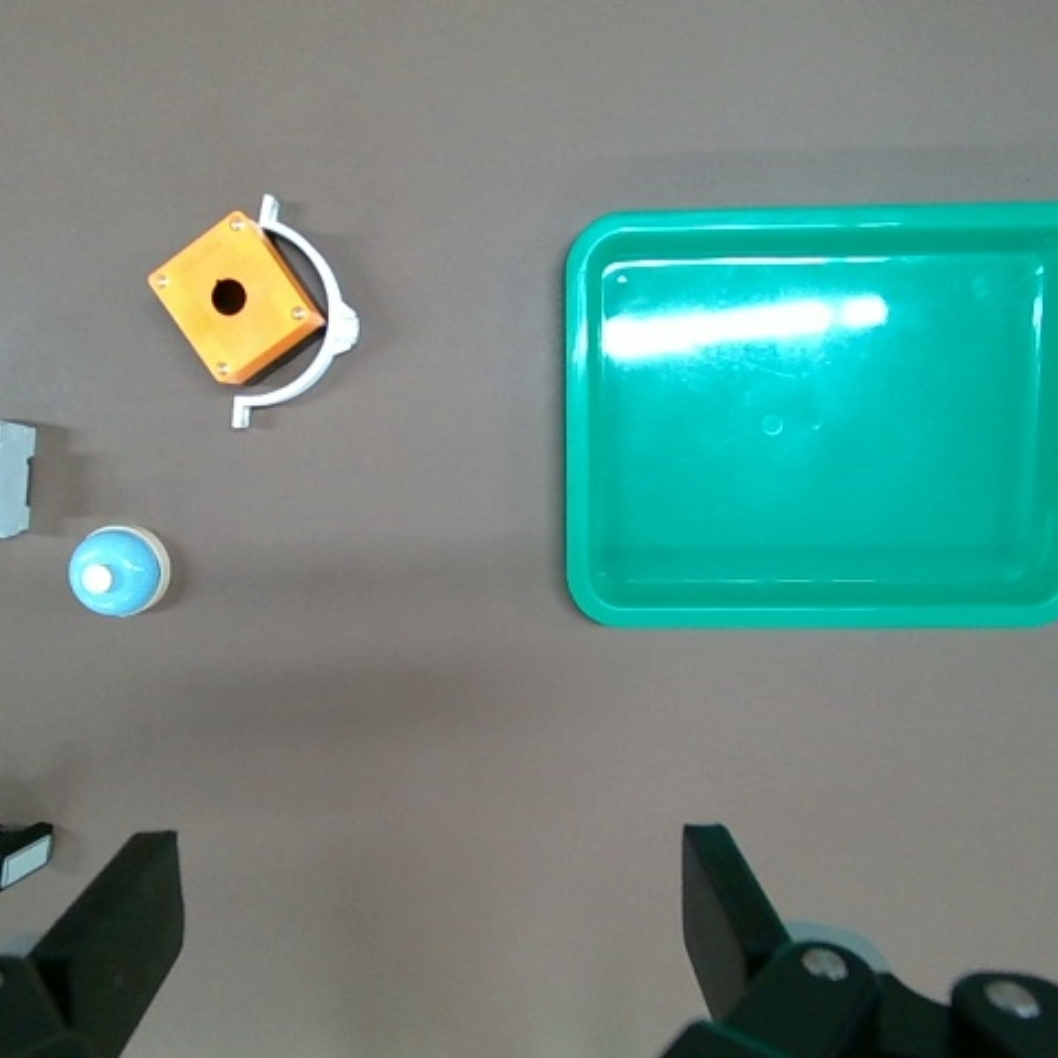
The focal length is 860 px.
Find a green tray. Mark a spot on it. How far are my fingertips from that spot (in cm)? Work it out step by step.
Where the fingertips would meet: at (431, 843), depth ≈ 16.4 cm
Green tray: at (832, 408), depth ≈ 55.9 cm
Forward = object depth - fingertip depth = 55.9 - 16.4 = 39.5 cm
Right of the fingertips ≈ 23.7 cm
Down from the fingertips ≈ -14.1 cm
Total distance = sqrt(forward^2 + right^2 + down^2) = sqrt(39.5^2 + 23.7^2 + (-14.1)^2) = 48.2 cm
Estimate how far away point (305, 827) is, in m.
0.62
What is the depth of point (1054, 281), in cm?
53.3
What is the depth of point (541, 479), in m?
0.58
